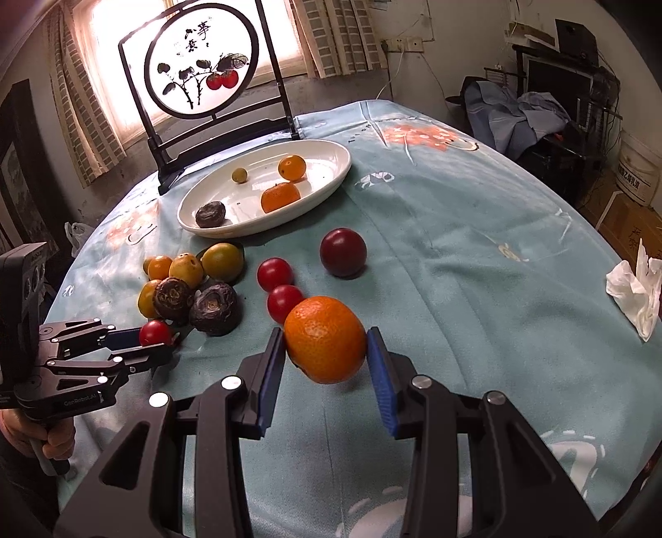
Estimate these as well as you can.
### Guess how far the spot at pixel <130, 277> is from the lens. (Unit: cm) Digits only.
28.4

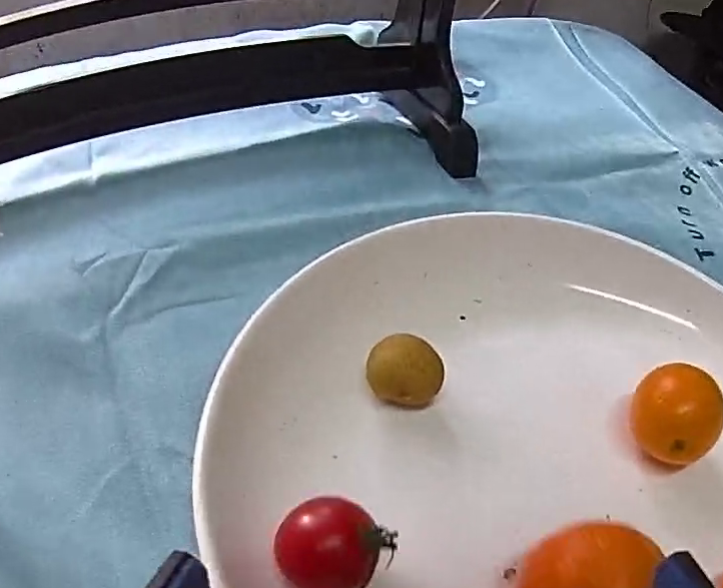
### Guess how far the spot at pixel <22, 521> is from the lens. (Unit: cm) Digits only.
18.2

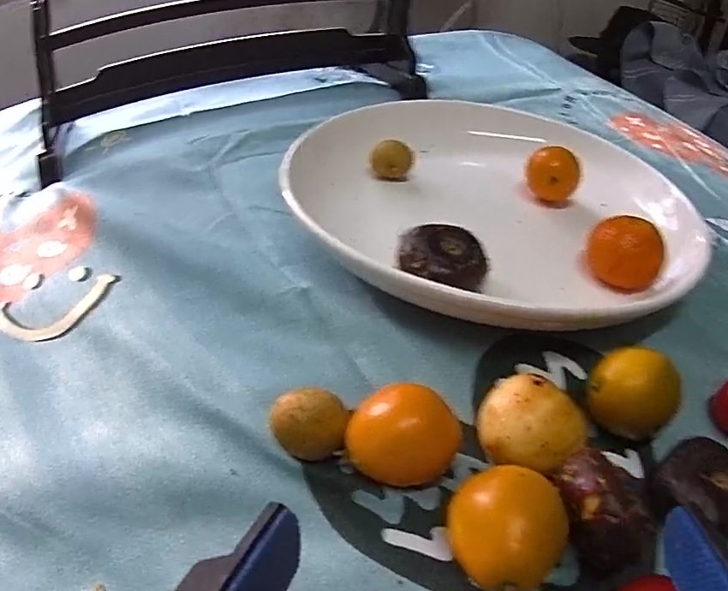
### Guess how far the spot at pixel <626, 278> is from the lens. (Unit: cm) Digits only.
24.8

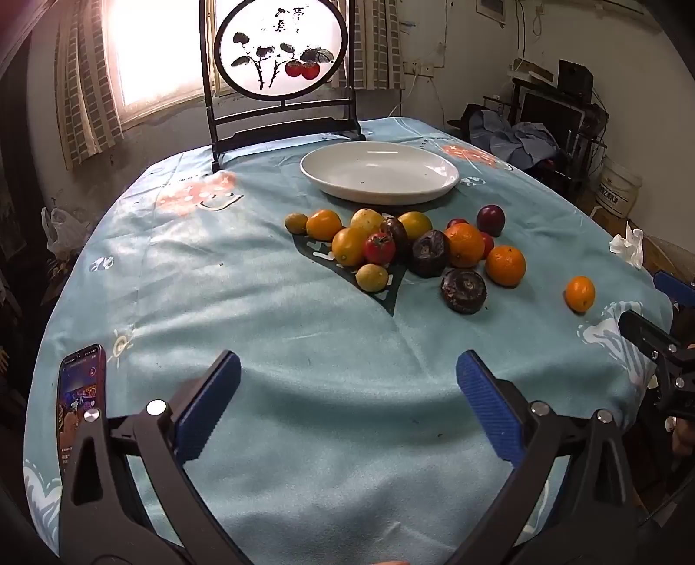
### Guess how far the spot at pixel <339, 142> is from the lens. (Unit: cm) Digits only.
60.5

